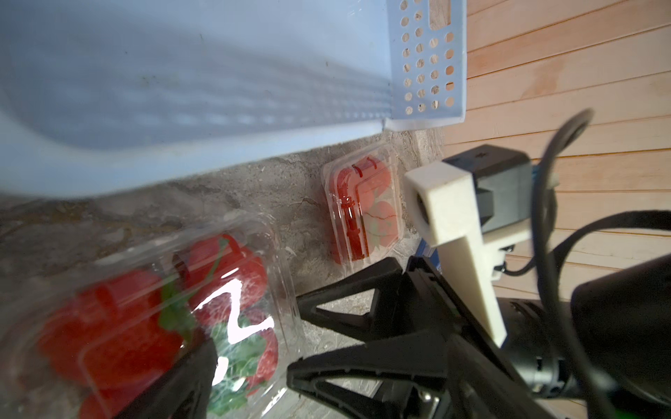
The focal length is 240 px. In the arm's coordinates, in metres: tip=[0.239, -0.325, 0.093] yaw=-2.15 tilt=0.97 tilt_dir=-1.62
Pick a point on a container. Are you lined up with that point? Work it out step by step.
Container: at (96, 332)
Going straight down, the gripper lands at: (263, 316)
Error right in the picture ≈ -0.061 m
Error up in the picture ≈ 0.014 m, after correcting for the viewing angle (in raw pixels, the point is below the landing spot)
Picture right, in the arm's axes = (cos(yaw), sin(yaw)) = (cos(-2.15), sin(-2.15)) = (-0.547, -0.837)
Picture up, in the arm's axes = (-sin(yaw), cos(yaw)) = (0.837, -0.547)
Move = error right × picture right + error up × picture up = -0.061 × (-0.547, -0.837) + 0.014 × (0.837, -0.547) = (0.045, 0.043) m
New position = tip + move = (0.239, -0.325) + (0.045, 0.043) = (0.284, -0.282) m
Distance to move = √(0.045² + 0.043²) = 0.062 m
Lined up (within 0.02 m)? 0.062 ≥ 0.02, so no
